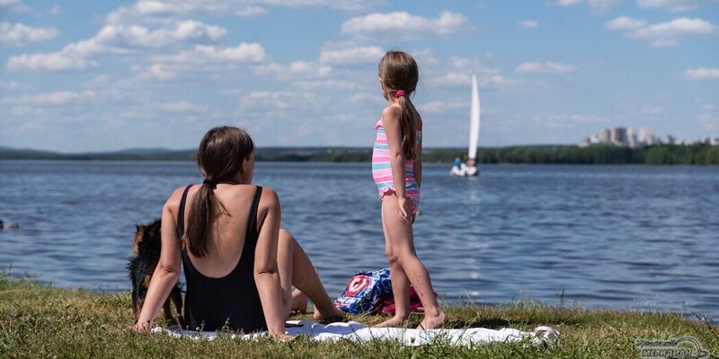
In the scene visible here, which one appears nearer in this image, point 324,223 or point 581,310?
point 581,310

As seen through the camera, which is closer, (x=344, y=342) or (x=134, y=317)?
(x=344, y=342)

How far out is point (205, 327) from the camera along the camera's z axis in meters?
5.98

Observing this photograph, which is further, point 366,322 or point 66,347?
point 366,322

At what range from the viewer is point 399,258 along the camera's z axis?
664 cm

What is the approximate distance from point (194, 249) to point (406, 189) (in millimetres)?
1524

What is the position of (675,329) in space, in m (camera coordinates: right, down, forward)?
(2.22, 1.06, 6.95)

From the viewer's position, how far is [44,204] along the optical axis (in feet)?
123

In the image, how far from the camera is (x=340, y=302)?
7695mm

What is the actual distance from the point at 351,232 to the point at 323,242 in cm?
318

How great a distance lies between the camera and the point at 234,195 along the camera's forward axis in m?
5.77

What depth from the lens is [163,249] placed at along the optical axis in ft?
19.4

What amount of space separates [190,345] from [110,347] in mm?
427

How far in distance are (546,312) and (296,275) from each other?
2187 millimetres

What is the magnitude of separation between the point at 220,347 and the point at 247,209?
2.98ft

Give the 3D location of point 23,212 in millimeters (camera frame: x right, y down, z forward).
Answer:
(-10649, 1041, 31422)

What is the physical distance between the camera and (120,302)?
25.9 ft

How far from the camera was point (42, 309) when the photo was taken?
7.43 metres

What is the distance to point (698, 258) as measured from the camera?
58.7ft

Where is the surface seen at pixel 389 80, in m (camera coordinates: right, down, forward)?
(0.20, -0.66, 6.57)

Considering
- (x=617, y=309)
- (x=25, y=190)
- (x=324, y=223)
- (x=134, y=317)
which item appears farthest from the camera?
(x=25, y=190)

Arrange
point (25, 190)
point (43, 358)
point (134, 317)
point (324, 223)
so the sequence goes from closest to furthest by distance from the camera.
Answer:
point (43, 358) < point (134, 317) < point (324, 223) < point (25, 190)

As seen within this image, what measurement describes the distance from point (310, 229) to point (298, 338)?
19.6 m
